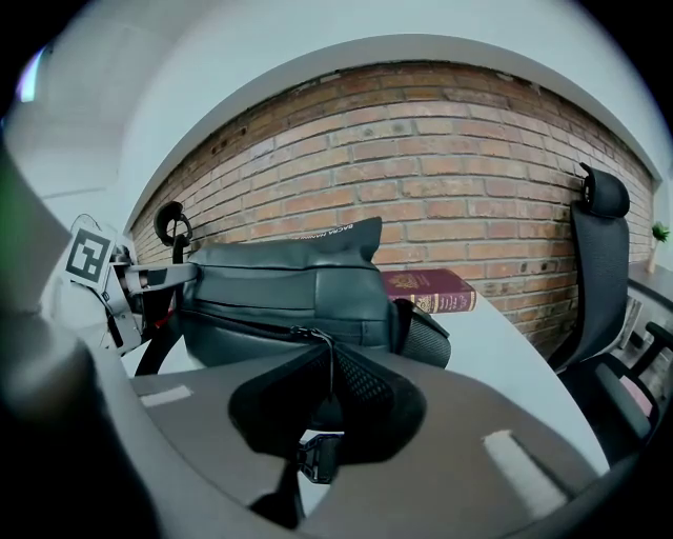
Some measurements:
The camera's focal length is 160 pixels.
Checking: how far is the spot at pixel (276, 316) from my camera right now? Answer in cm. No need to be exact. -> 13 cm
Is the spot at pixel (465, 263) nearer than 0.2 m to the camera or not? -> no
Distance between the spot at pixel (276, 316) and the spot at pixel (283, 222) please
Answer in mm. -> 434 mm
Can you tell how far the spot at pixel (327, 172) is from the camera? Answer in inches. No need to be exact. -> 16 in
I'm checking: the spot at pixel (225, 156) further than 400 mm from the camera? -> yes
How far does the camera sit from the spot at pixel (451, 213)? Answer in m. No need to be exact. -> 0.36 m
